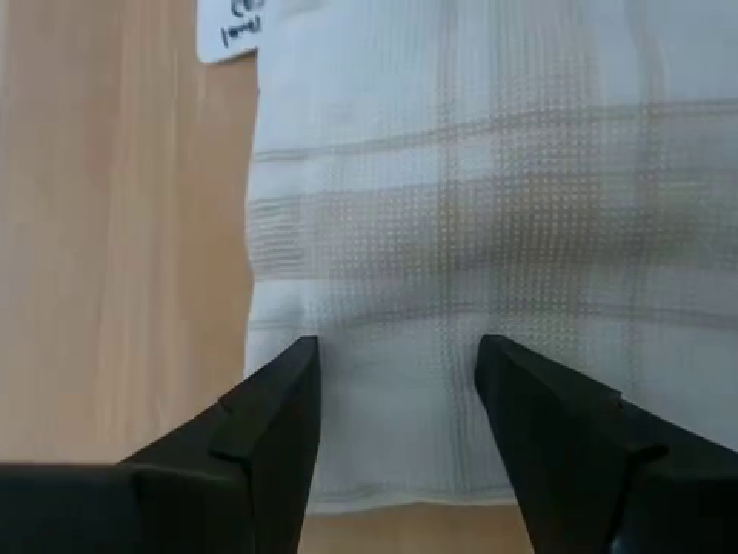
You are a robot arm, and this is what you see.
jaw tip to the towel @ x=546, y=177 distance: 5.1 centimeters.
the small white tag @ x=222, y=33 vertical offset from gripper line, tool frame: Up 7.3 centimeters.
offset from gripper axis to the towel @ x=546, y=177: Right 2.9 centimeters, then up 4.1 centimeters.
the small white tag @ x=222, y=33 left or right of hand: Left.
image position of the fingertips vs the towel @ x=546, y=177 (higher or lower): Lower.
